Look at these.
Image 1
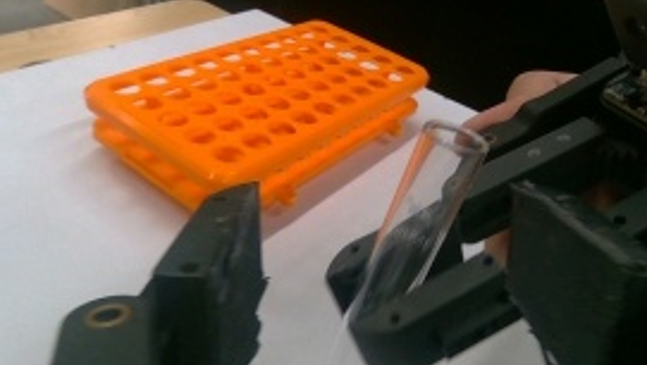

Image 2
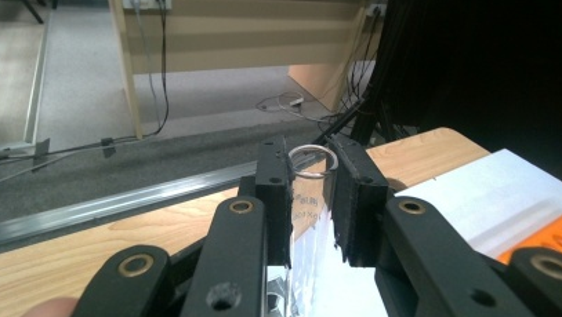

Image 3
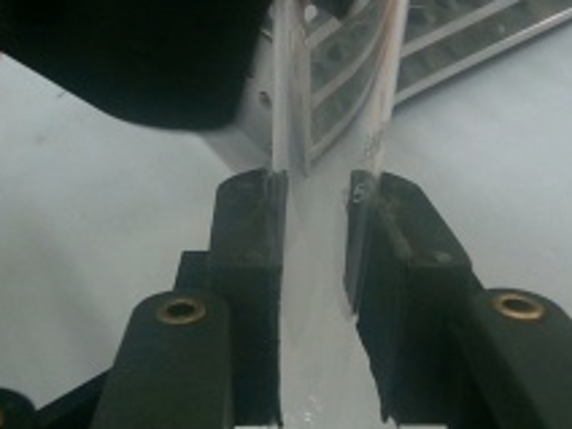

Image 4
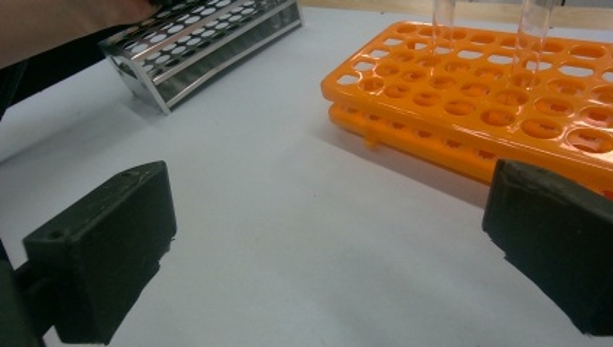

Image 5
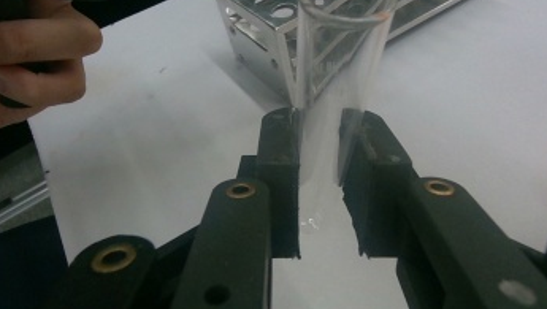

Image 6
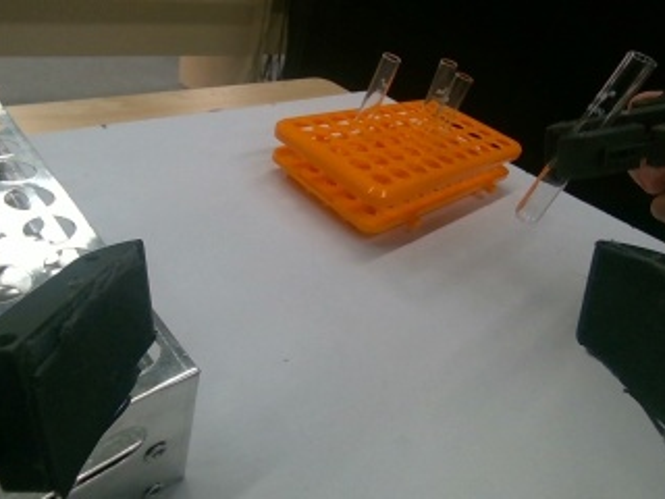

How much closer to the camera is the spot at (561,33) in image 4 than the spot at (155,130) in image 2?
48.2 inches
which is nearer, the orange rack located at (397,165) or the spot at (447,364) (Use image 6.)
the spot at (447,364)
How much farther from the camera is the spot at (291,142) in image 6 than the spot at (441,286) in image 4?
7.4 inches
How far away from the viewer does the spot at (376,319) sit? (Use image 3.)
approx. 3.4 inches
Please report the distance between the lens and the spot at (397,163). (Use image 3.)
approx. 11.0 inches
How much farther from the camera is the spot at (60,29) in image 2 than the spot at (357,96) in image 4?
86.7 inches
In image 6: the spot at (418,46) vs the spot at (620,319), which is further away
the spot at (418,46)
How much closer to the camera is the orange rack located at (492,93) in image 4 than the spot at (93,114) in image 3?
4.9 inches
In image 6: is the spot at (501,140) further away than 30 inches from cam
no
